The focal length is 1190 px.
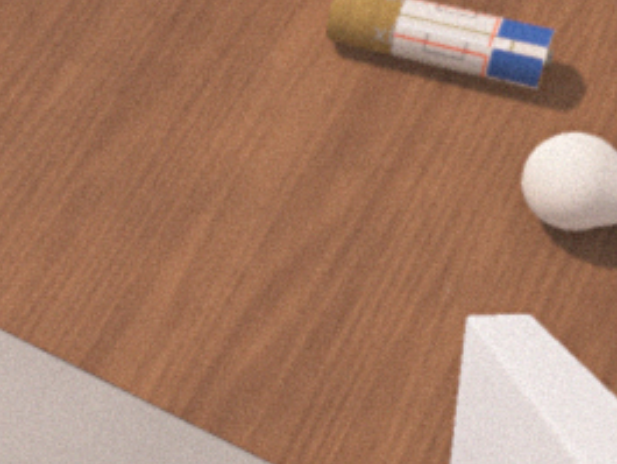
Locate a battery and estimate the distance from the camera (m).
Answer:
(441, 36), 0.375 m

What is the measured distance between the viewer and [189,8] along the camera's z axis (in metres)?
0.402

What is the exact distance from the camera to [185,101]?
0.382m

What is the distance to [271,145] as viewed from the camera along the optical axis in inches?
14.67

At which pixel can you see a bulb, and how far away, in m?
(601, 187), 0.338 m

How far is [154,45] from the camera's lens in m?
0.394

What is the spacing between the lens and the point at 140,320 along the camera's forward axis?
0.340 m
